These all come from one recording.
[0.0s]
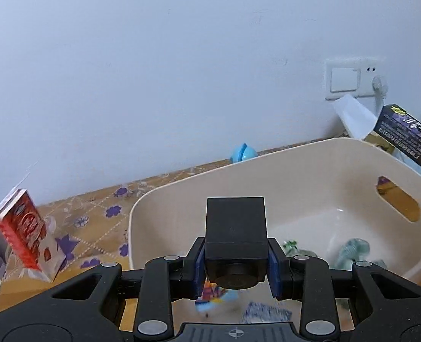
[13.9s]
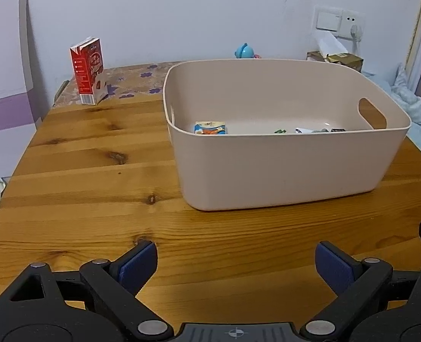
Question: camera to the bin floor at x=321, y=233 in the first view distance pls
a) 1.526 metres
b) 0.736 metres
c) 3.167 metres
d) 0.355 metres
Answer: d

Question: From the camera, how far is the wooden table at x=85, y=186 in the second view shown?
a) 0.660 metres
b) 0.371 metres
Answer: b

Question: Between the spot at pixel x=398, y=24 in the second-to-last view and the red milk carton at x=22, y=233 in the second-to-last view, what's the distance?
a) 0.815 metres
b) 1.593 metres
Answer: a

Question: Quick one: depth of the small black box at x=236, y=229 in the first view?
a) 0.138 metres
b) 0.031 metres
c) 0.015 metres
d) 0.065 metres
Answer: a

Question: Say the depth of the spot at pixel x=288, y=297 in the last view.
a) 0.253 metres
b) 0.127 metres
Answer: a

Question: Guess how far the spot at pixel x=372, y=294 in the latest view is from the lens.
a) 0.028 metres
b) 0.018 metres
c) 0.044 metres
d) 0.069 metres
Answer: d

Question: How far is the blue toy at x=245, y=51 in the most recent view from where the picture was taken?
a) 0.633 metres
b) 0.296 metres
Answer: a

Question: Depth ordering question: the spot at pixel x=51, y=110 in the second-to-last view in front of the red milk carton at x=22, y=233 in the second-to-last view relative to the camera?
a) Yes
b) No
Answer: b

